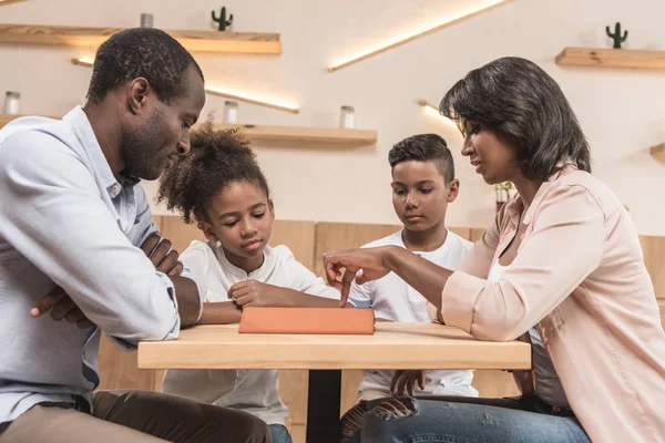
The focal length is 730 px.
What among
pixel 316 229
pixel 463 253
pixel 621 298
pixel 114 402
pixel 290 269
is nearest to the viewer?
pixel 621 298

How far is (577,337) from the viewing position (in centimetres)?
141

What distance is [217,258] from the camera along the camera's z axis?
220cm

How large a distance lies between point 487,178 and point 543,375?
0.46 meters

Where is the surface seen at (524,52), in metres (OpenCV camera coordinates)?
(1.15, -1.01, 4.39)

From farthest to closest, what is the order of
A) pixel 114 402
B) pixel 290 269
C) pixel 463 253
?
pixel 463 253 > pixel 290 269 > pixel 114 402

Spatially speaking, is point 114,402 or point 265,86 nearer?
point 114,402

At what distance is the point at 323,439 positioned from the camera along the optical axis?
151 centimetres

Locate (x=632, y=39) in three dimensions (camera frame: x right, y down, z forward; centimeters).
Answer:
(179, -109, 438)

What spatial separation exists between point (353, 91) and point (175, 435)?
3.06 m

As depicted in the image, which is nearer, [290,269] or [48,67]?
[290,269]

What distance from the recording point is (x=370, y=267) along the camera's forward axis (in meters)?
1.57

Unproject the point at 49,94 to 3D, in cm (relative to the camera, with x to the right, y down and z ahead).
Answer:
(-169, -76, 438)

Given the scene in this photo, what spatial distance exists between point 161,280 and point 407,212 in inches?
56.9

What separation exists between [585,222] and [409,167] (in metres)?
1.35

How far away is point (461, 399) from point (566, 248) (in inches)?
22.4

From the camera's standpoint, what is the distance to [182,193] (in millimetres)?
2293

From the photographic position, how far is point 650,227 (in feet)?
14.0

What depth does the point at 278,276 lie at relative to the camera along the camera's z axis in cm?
221

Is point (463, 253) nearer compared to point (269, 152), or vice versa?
point (463, 253)

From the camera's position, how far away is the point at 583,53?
421cm

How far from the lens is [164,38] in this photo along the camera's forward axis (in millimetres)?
1520

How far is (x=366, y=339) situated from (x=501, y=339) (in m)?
0.24
